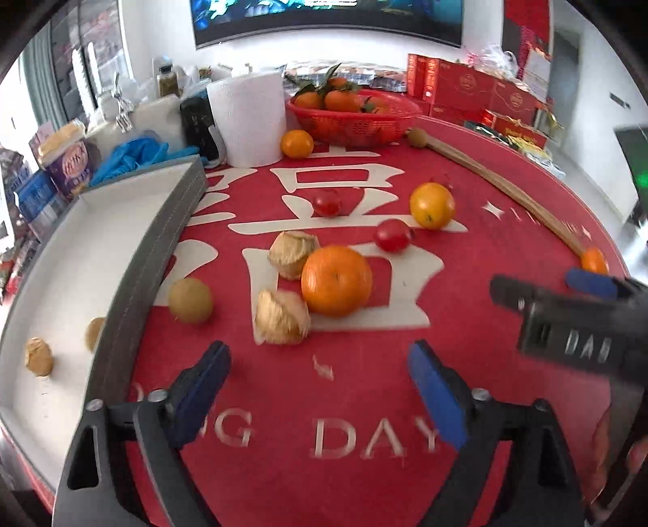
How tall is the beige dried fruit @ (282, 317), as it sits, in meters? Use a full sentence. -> In this pose, the height of the beige dried fruit @ (282, 317) is 0.025 meters.
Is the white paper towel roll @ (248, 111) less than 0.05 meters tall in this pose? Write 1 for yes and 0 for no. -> 0
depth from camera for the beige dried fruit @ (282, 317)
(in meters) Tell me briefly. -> The beige dried fruit @ (282, 317) sits 0.106 meters from the camera.
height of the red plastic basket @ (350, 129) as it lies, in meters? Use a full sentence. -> As it sits, the red plastic basket @ (350, 129) is 0.049 meters tall.
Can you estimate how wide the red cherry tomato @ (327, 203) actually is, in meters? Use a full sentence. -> The physical width of the red cherry tomato @ (327, 203) comes out to 0.020 meters.
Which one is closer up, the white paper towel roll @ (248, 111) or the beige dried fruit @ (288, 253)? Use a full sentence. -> Between the beige dried fruit @ (288, 253) and the white paper towel roll @ (248, 111), the nearer to the camera turns out to be the beige dried fruit.
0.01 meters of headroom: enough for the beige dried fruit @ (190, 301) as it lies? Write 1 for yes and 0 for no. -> 0
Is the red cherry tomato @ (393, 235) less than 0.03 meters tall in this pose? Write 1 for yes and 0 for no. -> 1
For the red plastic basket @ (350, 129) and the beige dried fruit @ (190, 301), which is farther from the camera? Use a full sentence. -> When the red plastic basket @ (350, 129) and the beige dried fruit @ (190, 301) are compared by camera distance, the farther is the red plastic basket.
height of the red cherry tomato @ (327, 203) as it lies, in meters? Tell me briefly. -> The red cherry tomato @ (327, 203) rises 0.017 meters from the table.
